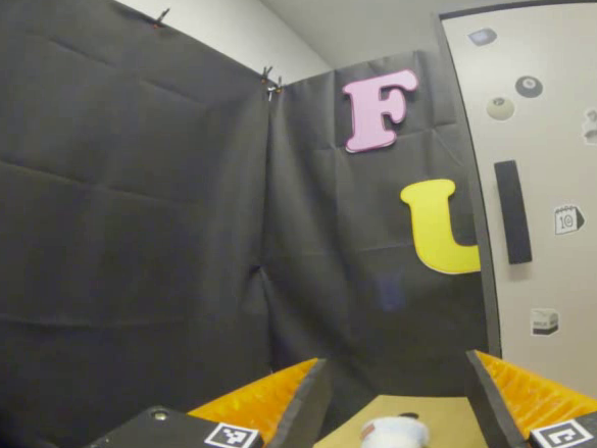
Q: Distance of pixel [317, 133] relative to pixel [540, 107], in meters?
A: approx. 0.927 meters
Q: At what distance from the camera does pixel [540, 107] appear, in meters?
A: approx. 0.353 meters
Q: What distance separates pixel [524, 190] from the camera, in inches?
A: approx. 14.2 inches
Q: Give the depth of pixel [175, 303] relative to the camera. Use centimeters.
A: approx. 89.9 centimeters
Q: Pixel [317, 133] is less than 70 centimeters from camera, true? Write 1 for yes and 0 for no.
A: 0
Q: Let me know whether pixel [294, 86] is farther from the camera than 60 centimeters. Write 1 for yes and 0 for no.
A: 1
